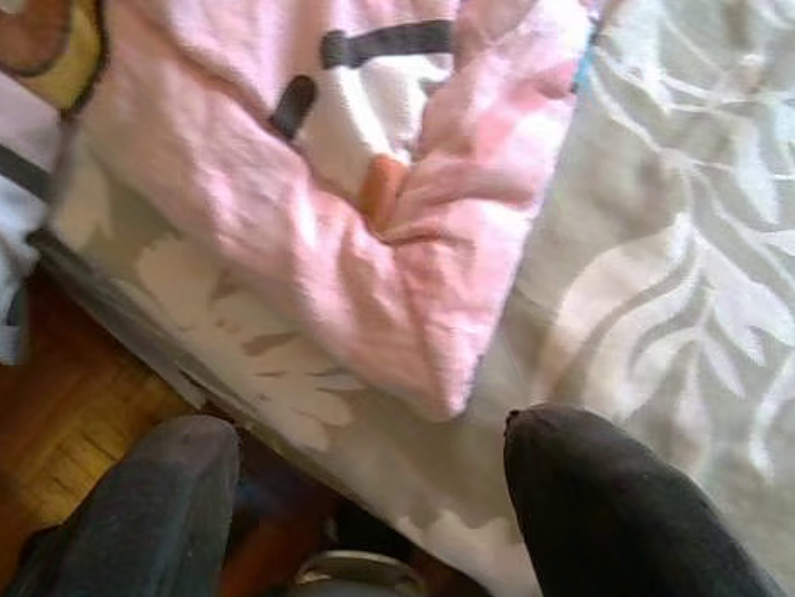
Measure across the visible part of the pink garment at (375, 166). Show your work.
True size ≈ 14.0 cm
Endpoints: (106, 76), (533, 219)
Size in the image = √((533 - 106)² + (219 - 76)²) = 450 px
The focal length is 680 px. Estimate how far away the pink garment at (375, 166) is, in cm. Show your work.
Depth = focal length · true size / size in the image = 680 · 14.0 / 450 = 21.2 cm
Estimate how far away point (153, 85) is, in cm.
20.5
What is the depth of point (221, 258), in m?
0.23
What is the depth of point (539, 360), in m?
0.23
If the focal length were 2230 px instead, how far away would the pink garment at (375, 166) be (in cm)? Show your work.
Depth = focal length · true size / size in the image = 2230 · 14.0 / 450 = 69.4 cm
